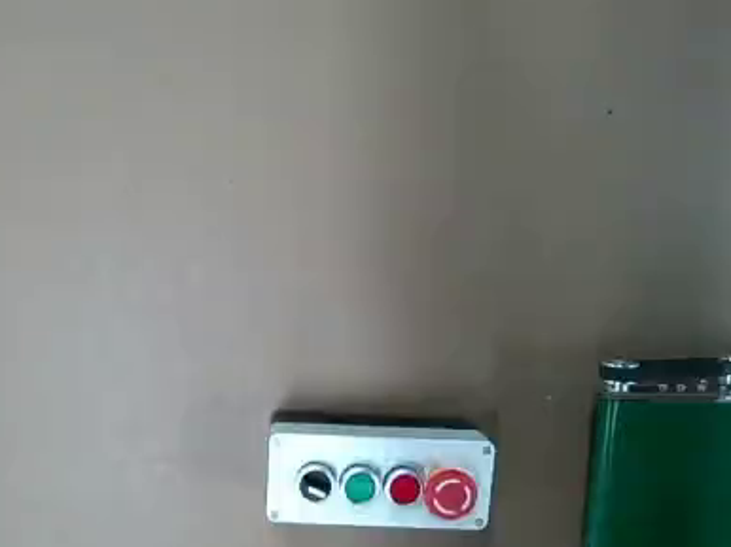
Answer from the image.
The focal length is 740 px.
<question>open gripper how much for the control box?</question>
<answer>I'd put it at 3.1in.</answer>
<question>I'm curious how long the control box is.</question>
<answer>It measures roughly 6.7in.</answer>
